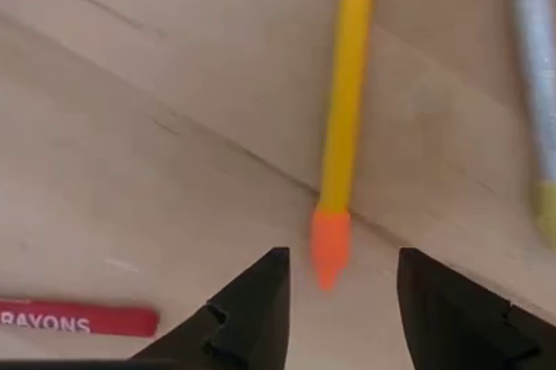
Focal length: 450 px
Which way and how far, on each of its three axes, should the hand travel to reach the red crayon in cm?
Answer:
left 6.5 / down 3.2 / forward 1.9
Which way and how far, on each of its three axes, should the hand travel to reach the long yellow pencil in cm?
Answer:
left 0.4 / up 1.7 / forward 2.0
